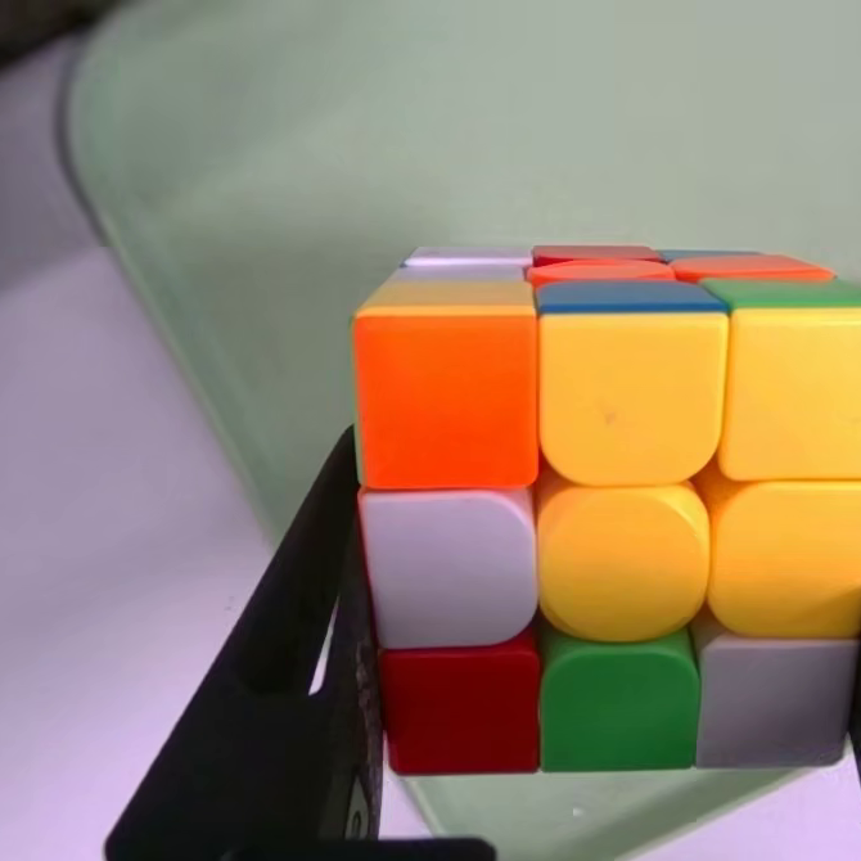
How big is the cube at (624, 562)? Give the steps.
Real size ~ 2.1 cm
Endpoints: (538, 561), (709, 563)
Size in the image = sqrt((709 - 538)**2 + (563 - 561)**2) = 171 px
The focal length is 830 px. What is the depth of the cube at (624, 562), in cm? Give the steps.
Distance = focal length * real size / size in the image = 830 * 2.1 / 171 = 10.2 cm
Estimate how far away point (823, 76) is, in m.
0.230
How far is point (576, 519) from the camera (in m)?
0.099
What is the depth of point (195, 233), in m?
0.226
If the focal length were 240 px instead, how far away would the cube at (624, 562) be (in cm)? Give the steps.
Distance = focal length * real size / size in the image = 240 * 2.1 / 171 = 2.9 cm
